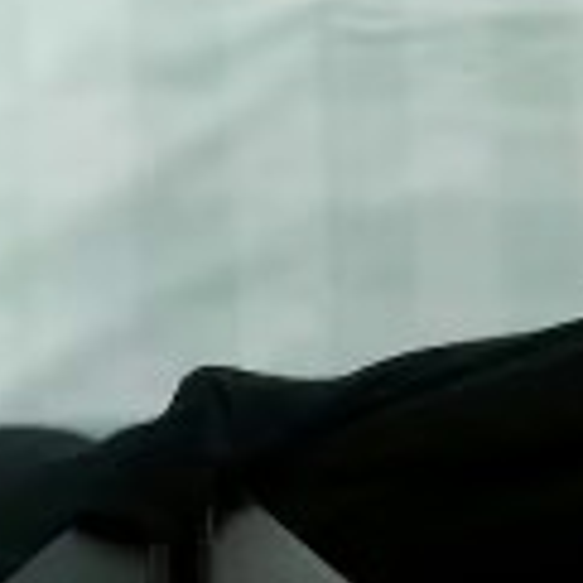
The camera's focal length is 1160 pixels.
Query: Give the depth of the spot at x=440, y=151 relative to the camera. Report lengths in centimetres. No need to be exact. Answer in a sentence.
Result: As far as I can tell, the spot at x=440, y=151 is 47 cm from the camera.
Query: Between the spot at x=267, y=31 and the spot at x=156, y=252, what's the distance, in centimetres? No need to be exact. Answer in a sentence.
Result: The distance from the spot at x=267, y=31 to the spot at x=156, y=252 is 10 cm.
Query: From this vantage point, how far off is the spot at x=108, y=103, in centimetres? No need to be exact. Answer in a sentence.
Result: From where the picture was taken, the spot at x=108, y=103 is about 42 cm away.
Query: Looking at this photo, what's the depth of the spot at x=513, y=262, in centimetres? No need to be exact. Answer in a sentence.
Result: The camera sees the spot at x=513, y=262 at a depth of 47 cm.
